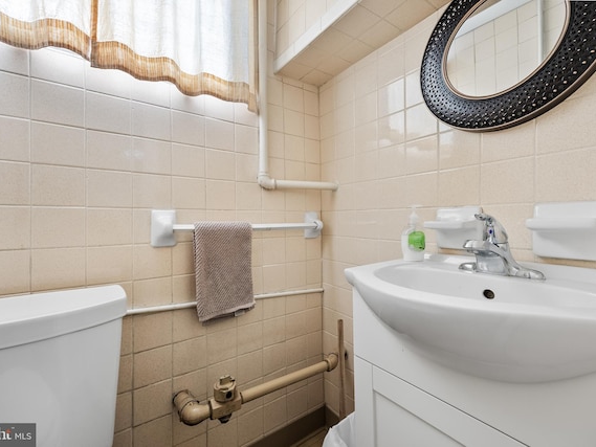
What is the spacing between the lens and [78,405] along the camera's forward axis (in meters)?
0.61

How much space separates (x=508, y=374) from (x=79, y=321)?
817 mm

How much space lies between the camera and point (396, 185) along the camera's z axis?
966 mm

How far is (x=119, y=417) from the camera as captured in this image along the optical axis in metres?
0.84

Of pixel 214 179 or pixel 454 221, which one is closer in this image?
pixel 454 221

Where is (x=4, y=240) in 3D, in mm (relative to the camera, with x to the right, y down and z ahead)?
(-775, 44, 714)

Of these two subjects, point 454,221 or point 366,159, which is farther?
point 366,159

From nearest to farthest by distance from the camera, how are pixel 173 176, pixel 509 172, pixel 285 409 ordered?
pixel 509 172
pixel 173 176
pixel 285 409

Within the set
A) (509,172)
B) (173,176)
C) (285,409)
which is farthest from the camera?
(285,409)

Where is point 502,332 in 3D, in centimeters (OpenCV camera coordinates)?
(28, 15, 37)

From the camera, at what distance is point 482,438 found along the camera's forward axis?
0.45 m

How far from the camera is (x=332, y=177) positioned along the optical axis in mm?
1240

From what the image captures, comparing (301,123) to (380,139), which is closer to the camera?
(380,139)

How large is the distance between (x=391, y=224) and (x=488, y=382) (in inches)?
23.7

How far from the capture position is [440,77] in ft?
2.70

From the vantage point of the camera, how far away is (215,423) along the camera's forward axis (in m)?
1.00

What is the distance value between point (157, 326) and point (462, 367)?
2.90ft

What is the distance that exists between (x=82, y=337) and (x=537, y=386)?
2.83 ft

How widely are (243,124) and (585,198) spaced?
104 cm

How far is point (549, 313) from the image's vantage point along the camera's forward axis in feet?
1.12

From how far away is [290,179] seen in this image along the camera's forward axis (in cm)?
120

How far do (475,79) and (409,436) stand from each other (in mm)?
915

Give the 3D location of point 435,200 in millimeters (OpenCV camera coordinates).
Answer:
(436, -74, 856)
